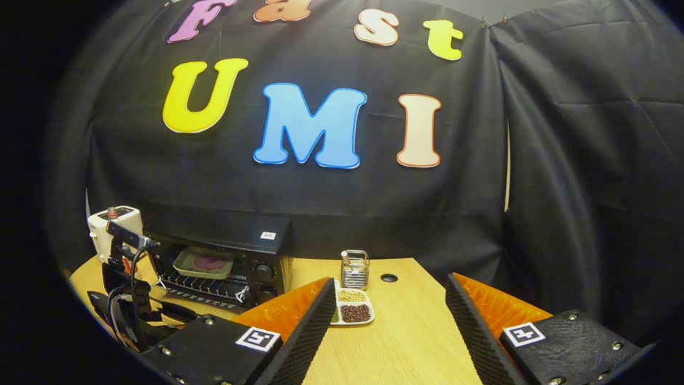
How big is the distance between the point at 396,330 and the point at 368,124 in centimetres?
70.6

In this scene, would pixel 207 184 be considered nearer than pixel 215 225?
No

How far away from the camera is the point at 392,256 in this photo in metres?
0.824

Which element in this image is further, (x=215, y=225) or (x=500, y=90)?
(x=500, y=90)

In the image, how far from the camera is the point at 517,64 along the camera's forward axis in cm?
68.8

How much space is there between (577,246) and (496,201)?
419 mm

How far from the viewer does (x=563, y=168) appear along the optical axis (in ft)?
1.769

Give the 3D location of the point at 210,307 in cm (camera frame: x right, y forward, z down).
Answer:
(-30.8, 39.4, 28.5)

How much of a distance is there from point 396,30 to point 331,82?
1.401ft

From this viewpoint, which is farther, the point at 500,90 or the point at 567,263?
the point at 500,90

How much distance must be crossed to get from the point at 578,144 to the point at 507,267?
2.143ft

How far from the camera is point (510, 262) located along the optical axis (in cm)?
75.5

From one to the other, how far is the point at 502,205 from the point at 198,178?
46.69 inches

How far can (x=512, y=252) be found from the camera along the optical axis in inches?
29.50

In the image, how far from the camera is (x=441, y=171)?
81.0cm

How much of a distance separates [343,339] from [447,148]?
2.592ft

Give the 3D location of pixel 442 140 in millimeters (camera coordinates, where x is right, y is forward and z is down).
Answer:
(380, 801, -228)

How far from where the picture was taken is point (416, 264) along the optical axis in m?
0.772

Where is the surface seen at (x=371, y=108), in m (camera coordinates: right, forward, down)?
(0.095, 0.762, -0.336)

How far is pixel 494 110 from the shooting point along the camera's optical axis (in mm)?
780

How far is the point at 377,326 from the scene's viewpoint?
426 millimetres
